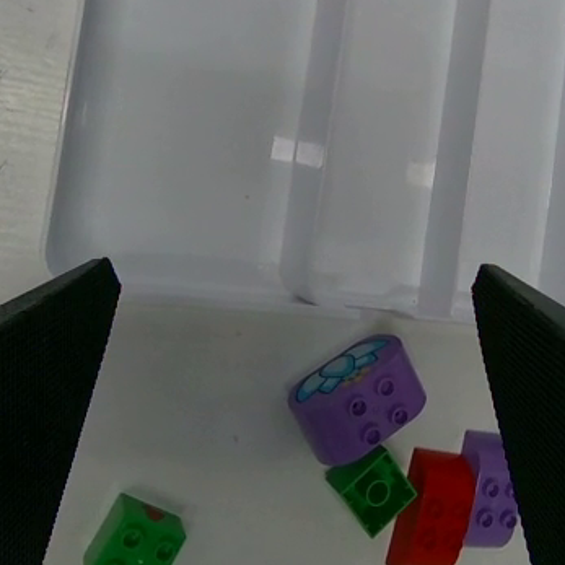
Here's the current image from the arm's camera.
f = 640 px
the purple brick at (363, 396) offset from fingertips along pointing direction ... 3.2 cm
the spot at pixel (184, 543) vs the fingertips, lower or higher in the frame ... lower
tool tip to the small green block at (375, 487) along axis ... 0.8 cm
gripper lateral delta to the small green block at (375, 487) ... right by 3.5 cm
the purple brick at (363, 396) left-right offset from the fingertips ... right by 2.7 cm
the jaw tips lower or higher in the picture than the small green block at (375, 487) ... higher
